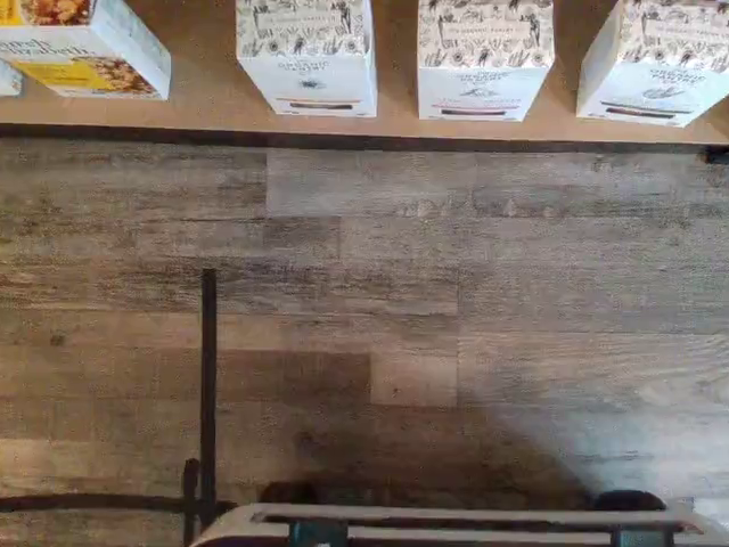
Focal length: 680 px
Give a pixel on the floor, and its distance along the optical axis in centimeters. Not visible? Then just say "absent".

478,296, 85.7 centimetres

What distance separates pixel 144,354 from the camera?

88.4 centimetres.

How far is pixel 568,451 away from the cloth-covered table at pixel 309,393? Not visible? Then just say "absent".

absent

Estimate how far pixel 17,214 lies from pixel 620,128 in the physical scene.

75.9 centimetres.

